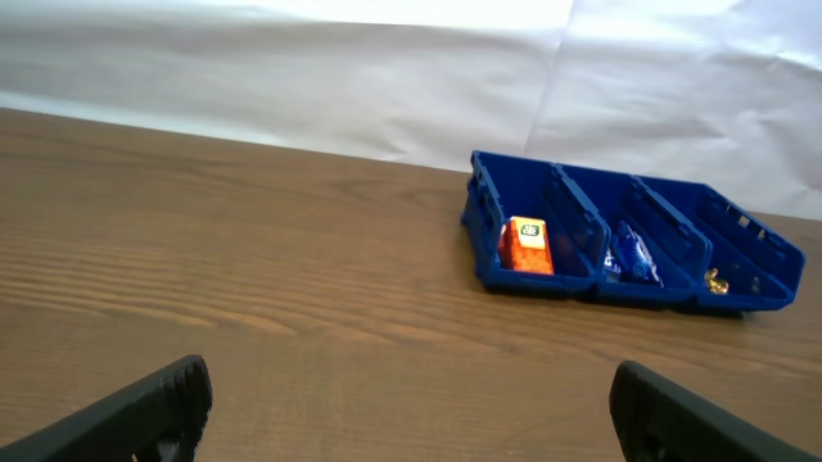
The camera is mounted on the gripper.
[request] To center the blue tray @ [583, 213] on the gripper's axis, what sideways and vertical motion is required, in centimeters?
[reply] right by 15.3 centimeters, then down by 8.6 centimeters
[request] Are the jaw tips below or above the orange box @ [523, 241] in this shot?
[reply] below
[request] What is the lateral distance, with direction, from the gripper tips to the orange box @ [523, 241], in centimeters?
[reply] right by 9.6 centimeters
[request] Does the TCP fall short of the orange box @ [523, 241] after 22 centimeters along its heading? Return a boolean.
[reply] true
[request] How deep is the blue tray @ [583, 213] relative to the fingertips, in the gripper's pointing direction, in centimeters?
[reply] ~29.9 centimeters
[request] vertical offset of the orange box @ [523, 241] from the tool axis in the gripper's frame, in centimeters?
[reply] down by 10.9 centimeters
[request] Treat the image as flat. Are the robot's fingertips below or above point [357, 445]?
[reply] above
